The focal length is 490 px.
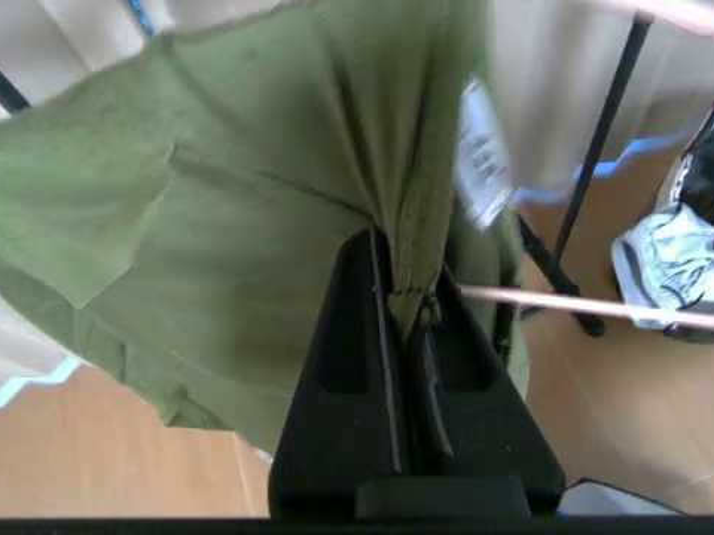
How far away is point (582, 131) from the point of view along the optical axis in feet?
3.920

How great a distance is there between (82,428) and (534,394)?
1170mm

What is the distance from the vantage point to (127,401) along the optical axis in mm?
1286

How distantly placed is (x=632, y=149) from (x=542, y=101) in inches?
20.15

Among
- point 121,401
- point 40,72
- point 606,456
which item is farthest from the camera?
point 121,401

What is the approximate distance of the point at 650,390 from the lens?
1.100 meters

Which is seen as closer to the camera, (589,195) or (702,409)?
(702,409)

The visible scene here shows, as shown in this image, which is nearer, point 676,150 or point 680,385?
point 680,385

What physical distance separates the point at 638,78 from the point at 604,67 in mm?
145

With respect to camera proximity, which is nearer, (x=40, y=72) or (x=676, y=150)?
(x=40, y=72)

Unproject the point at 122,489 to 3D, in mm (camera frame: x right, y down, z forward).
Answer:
(-584, 555, 1184)

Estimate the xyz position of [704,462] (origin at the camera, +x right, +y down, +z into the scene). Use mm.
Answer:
(736, 415, 1023)

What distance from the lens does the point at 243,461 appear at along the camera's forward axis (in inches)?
46.05

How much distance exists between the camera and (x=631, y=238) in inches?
30.24

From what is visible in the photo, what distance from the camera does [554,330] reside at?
3.936 ft

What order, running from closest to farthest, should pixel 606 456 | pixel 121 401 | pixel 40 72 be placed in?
pixel 40 72, pixel 606 456, pixel 121 401

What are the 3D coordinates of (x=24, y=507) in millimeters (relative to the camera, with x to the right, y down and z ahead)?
(-845, 612, 1202)

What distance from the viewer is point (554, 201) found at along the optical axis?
1368mm

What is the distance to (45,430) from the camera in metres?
1.288

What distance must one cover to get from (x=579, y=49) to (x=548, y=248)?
1.689 feet

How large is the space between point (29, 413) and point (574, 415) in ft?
4.689

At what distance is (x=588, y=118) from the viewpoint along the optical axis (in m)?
1.160

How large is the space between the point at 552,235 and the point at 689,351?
421 mm
